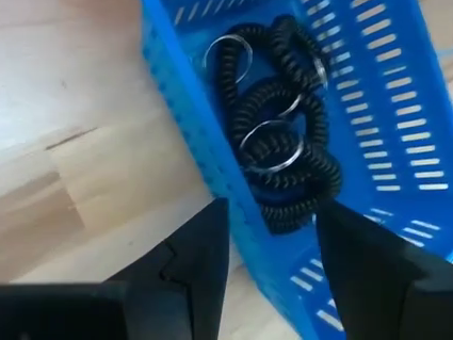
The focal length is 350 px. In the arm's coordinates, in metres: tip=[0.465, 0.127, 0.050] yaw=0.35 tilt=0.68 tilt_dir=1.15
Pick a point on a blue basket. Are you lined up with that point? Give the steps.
Blue basket: pixel (415, 116)
Going straight down, the gripper lands at: (210, 206)
Gap right in the image ≈ 0.088 m
Gap up in the image ≈ 0.041 m
Image right, in the arm's axes = (cos(yaw), sin(yaw)) = (cos(0.35), sin(0.35)) = (0.939, 0.343)
Image up, in the arm's axes = (-sin(yaw), cos(yaw)) = (-0.343, 0.939)
Move = gap right × image right + gap up × image up = 0.088 × (0.939, 0.343) + 0.041 × (-0.343, 0.939) = (0.069, 0.069) m
Goal = tip + move = (0.465, 0.127) + (0.069, 0.069) = (0.534, 0.196) m
Length of the move = √(0.069² + 0.069²) = 0.098 m
Lined up (within 0.02 m)? 0.098 ≥ 0.02, so no
